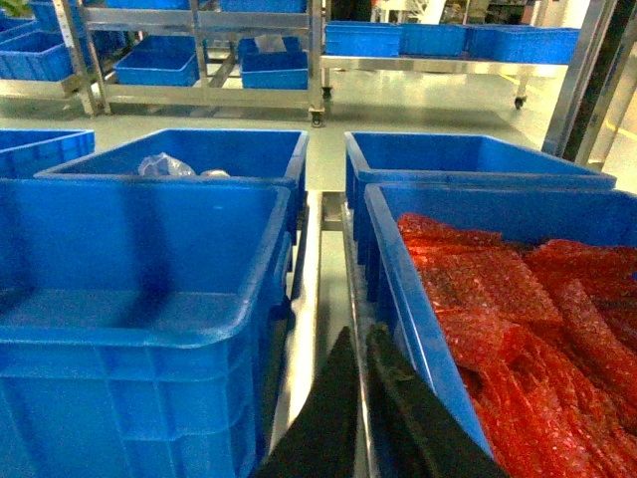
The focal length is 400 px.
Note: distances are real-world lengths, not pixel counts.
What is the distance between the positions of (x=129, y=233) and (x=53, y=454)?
332 mm

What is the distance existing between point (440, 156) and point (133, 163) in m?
0.69

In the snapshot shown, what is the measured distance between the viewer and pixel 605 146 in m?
0.80

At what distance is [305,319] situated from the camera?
1.694 ft

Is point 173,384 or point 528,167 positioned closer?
point 173,384

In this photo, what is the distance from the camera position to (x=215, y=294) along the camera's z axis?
1.864 ft

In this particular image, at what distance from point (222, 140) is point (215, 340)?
2.676 ft

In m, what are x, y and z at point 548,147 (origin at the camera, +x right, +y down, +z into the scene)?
(0.465, -0.207, 0.832)

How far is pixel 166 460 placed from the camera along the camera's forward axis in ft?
0.85

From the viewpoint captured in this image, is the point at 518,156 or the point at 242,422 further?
the point at 518,156

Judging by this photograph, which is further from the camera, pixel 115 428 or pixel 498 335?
pixel 498 335

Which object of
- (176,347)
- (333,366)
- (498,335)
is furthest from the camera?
(498,335)

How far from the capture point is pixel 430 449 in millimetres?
63

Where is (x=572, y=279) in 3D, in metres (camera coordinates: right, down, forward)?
(0.267, 0.036, 0.432)

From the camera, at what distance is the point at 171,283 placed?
0.57m

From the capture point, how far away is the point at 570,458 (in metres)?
0.22

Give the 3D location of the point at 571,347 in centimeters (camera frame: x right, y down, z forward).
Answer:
(23.7, 9.8, 38.4)

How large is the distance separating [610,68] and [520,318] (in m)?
0.60

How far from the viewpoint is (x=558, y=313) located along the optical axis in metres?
0.42

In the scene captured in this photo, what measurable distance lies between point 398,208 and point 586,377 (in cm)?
29.0

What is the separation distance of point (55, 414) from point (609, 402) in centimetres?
38.8

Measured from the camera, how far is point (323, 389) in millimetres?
77

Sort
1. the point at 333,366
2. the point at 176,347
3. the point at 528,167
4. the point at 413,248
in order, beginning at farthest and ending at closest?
the point at 528,167 > the point at 413,248 > the point at 176,347 > the point at 333,366
